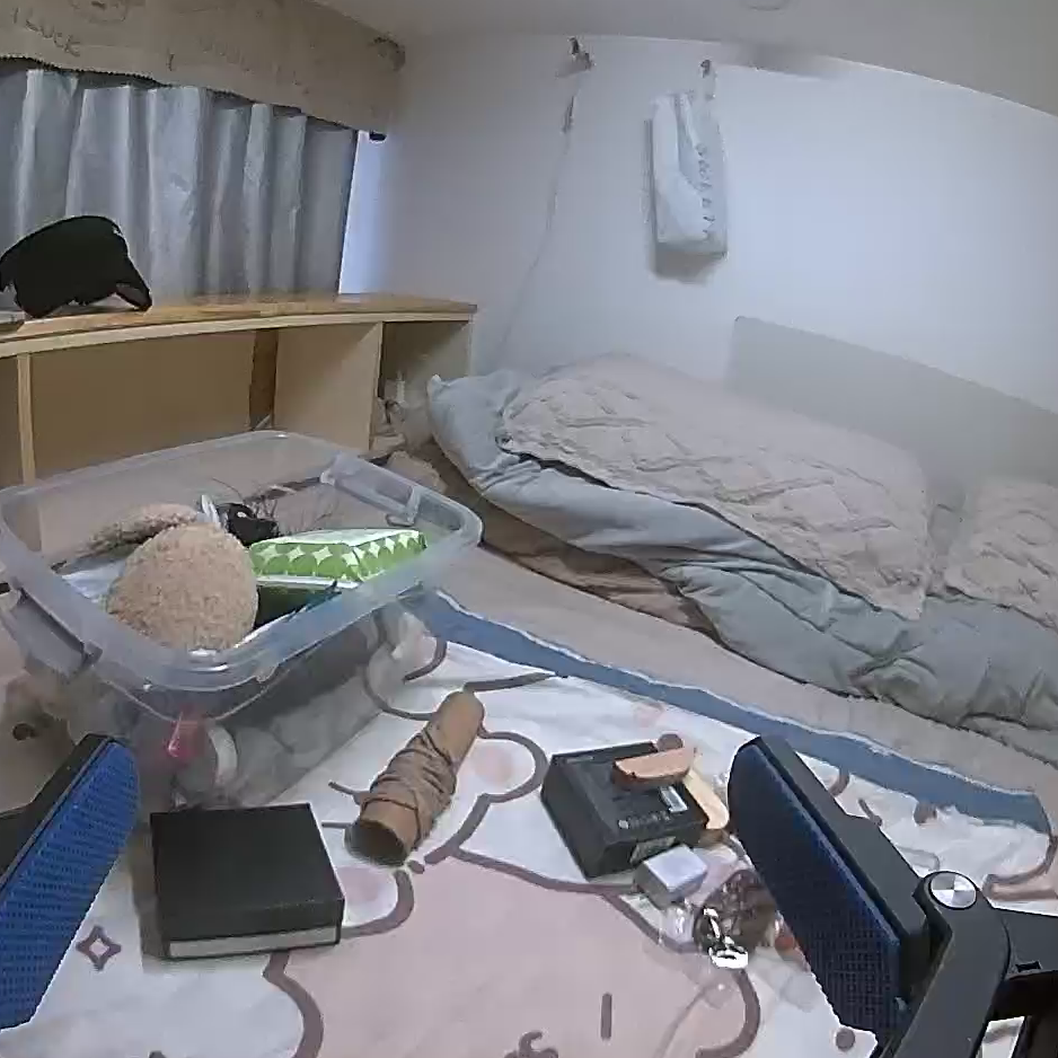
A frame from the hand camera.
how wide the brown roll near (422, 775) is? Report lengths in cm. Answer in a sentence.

Edge to edge, the brown roll near (422, 775) spans 5.6 centimetres.

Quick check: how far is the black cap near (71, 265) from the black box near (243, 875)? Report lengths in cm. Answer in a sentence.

In the real scene, the black cap near (71, 265) and the black box near (243, 875) are separated by 69.4 centimetres, point to point.

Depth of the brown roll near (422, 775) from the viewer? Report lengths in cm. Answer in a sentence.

Along the camera's viewing axis, the brown roll near (422, 775) is 51.1 centimetres out.

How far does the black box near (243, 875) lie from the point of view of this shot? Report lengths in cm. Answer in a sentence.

From where the picture was taken, the black box near (243, 875) is about 37.9 centimetres away.

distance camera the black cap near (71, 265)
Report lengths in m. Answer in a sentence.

The black cap near (71, 265) lies at roughly 0.697 metres from the camera.

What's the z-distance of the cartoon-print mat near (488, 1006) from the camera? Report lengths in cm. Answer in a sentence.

From the viewpoint of this photo, the cartoon-print mat near (488, 1006) is 35.2 centimetres away.

